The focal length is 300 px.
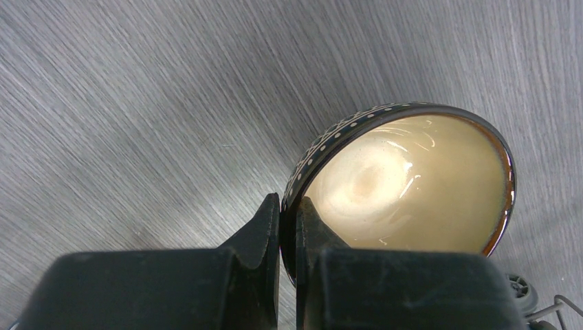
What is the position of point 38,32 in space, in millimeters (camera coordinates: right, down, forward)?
(-124, -66, 144)

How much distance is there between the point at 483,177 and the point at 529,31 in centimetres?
11.3

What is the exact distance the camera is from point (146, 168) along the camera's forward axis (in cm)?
18.1

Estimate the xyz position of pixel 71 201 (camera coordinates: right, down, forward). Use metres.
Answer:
(-0.136, 0.021, 0.182)

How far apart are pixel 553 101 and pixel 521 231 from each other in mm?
116

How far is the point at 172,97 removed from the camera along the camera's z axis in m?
0.17

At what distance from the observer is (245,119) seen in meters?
0.18

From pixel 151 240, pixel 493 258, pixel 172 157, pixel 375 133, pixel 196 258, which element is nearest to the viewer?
pixel 196 258

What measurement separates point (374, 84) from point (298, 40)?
55 mm

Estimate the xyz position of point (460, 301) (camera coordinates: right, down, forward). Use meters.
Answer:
(0.017, 0.014, 0.030)

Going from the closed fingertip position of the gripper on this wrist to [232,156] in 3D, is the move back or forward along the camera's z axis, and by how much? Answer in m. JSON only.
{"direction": "forward", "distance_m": 0.037}

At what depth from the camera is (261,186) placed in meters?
0.20

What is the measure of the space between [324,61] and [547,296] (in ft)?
1.13

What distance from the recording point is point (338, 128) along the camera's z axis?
0.12 meters

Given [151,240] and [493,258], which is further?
[493,258]

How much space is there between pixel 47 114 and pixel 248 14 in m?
0.12

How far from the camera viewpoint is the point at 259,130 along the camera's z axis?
7.20 inches

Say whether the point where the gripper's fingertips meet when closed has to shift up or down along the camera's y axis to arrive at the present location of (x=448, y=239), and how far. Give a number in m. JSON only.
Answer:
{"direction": "down", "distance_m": 0.022}

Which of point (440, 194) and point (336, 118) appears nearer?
point (440, 194)

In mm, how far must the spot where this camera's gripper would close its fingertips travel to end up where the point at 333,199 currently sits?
34

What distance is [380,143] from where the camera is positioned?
0.16 m

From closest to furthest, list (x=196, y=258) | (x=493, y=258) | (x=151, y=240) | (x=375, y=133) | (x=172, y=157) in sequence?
(x=196, y=258) < (x=375, y=133) < (x=172, y=157) < (x=151, y=240) < (x=493, y=258)

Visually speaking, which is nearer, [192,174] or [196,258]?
[196,258]

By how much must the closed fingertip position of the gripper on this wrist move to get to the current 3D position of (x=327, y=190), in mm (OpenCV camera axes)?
(23, -5, 17)

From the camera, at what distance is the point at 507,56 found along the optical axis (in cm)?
19.0

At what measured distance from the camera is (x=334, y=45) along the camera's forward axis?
0.17 metres

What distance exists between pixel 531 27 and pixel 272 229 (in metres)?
0.21
